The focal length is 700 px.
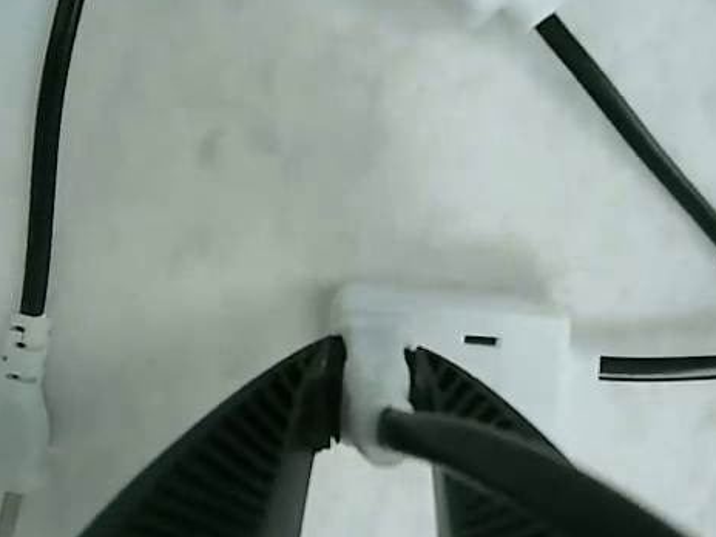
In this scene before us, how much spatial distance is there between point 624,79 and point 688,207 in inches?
1.26

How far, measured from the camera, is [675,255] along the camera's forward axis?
15.6 centimetres

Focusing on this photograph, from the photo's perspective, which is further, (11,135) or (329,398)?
(11,135)

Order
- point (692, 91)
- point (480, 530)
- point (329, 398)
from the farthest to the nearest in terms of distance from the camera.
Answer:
point (692, 91) → point (329, 398) → point (480, 530)

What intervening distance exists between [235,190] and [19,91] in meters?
0.055

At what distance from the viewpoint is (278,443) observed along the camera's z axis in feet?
0.342

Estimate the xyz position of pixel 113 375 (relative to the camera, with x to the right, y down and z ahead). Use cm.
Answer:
(-5.9, 2.6, 17.1)

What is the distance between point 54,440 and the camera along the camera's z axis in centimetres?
17.3

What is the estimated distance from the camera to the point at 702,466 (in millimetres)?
160

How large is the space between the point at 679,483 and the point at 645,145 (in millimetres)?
79

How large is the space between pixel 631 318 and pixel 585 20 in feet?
0.222

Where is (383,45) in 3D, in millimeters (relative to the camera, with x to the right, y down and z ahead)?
(6, -50, 159)

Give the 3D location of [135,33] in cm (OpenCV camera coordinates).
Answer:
(-5.1, -5.4, 16.4)

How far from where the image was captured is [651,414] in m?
0.160

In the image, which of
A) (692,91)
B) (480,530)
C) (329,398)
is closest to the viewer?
(480,530)

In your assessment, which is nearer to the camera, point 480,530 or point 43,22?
point 480,530

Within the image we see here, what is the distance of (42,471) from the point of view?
0.173 meters

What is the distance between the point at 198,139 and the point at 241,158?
0.011m

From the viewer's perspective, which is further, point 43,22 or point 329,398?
point 43,22

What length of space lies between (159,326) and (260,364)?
0.026 metres

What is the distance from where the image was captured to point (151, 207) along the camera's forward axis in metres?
0.166

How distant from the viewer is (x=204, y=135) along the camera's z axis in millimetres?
164

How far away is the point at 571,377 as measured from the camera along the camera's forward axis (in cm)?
16.1
